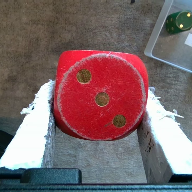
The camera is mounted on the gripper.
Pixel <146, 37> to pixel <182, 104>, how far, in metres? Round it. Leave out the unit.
0.23
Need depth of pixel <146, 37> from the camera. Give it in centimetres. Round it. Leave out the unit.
50
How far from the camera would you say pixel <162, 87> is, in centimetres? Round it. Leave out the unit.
53
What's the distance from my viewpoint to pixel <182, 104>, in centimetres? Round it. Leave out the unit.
55
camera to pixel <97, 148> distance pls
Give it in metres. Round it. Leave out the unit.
0.55
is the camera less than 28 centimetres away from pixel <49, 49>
Nope.
